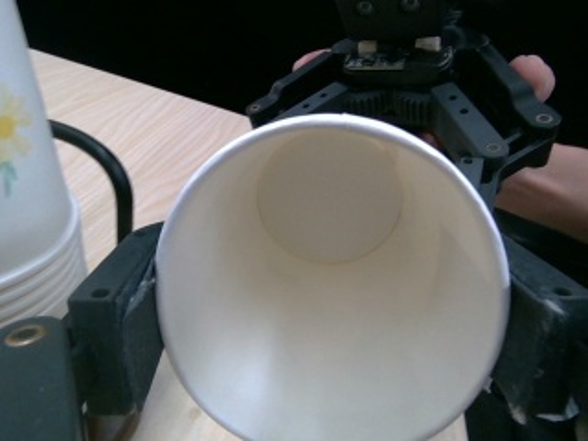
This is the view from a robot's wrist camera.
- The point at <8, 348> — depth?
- Roughly 6.0cm.
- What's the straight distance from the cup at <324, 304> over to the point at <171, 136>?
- About 36.5cm apart.
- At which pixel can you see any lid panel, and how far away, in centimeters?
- The camera can't see the lid panel from here.
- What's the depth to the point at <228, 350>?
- That's 9.4cm.
